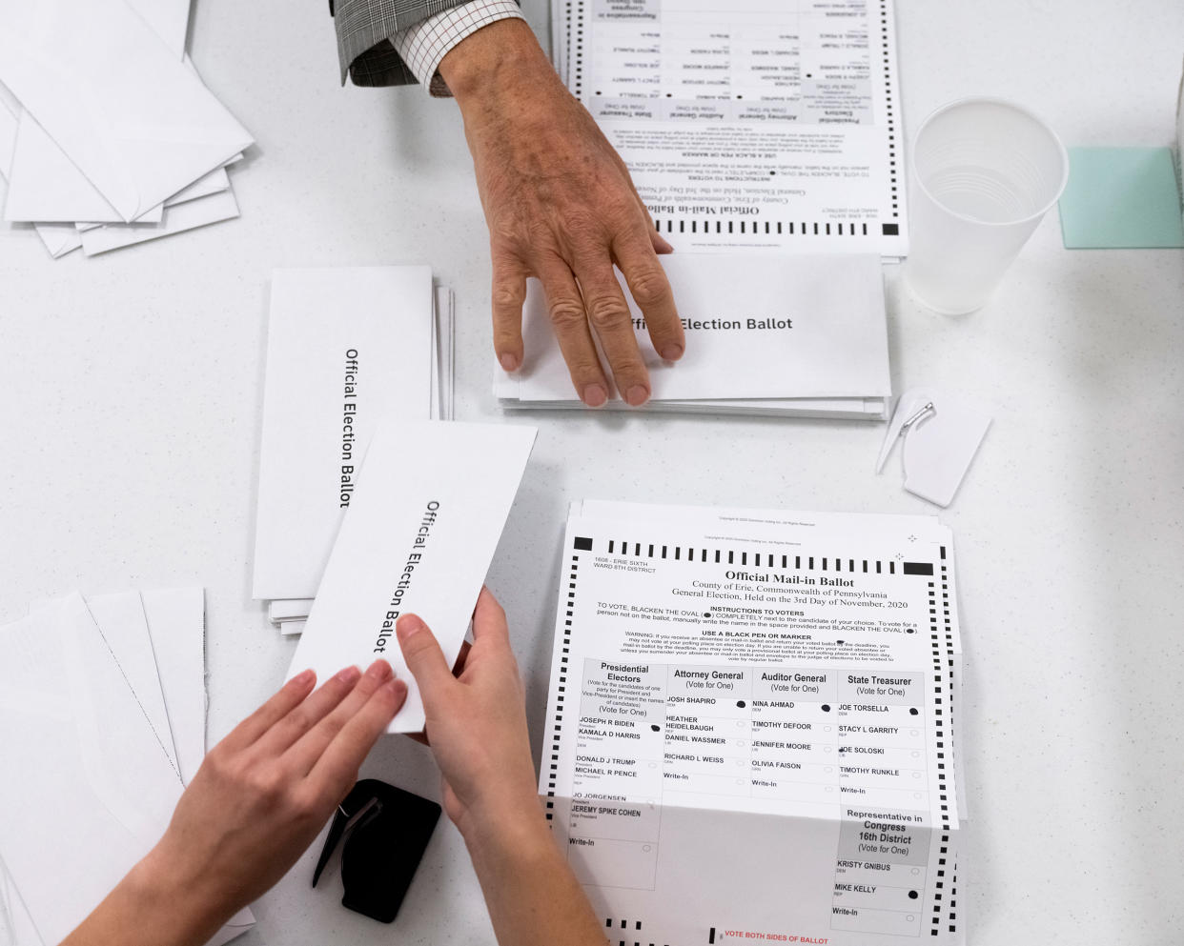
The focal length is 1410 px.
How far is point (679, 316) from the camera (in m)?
0.801
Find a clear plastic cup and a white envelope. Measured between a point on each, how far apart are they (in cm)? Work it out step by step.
Clear plastic cup: pixel (977, 197), depth ≈ 79.9 cm
White envelope: pixel (331, 403), depth ≈ 79.8 cm
Offset in the image plane ≈ 38.4 cm
Depth offset = 79.9 − 79.8 = 0.1 cm
Total distance = √(offset in the image plane² + depth offset²) = √(38.4² + 0.1²) = 38.4 cm
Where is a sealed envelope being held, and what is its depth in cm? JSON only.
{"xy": [414, 547], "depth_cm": 74.6}
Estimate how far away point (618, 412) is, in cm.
81.0
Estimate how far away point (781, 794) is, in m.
0.716
